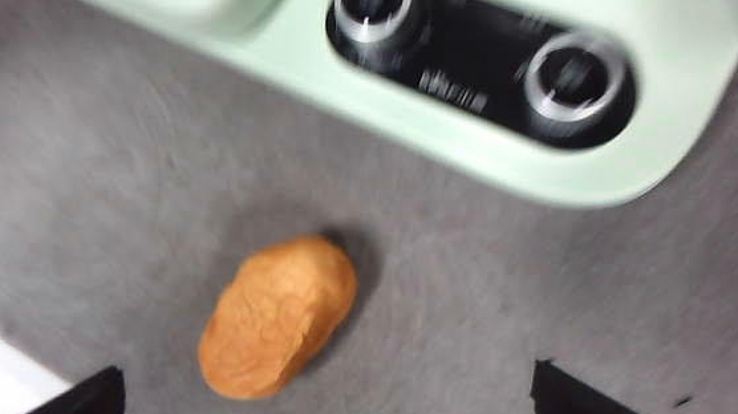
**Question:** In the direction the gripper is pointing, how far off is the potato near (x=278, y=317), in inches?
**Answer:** 6 inches

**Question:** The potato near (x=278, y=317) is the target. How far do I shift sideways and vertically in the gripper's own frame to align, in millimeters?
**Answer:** left: 24 millimeters; down: 61 millimeters

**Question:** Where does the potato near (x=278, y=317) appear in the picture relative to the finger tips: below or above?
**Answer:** above

